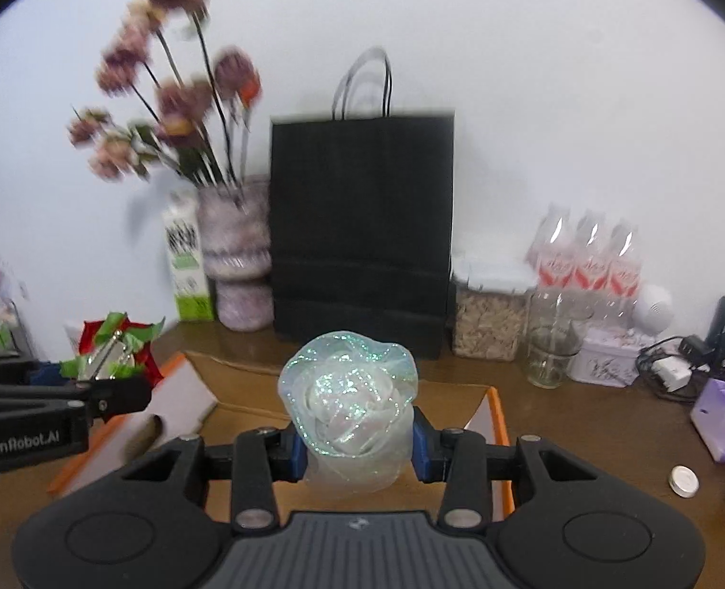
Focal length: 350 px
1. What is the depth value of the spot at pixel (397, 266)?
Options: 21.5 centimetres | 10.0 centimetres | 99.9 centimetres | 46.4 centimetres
46.4 centimetres
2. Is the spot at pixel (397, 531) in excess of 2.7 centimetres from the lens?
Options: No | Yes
Yes
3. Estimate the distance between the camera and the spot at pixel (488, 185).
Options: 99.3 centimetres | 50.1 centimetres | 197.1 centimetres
50.1 centimetres
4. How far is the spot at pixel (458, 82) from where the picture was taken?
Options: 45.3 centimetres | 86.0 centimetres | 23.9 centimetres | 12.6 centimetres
45.3 centimetres
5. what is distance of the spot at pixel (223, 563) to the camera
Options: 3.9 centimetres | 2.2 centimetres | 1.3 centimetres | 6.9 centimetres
3.9 centimetres
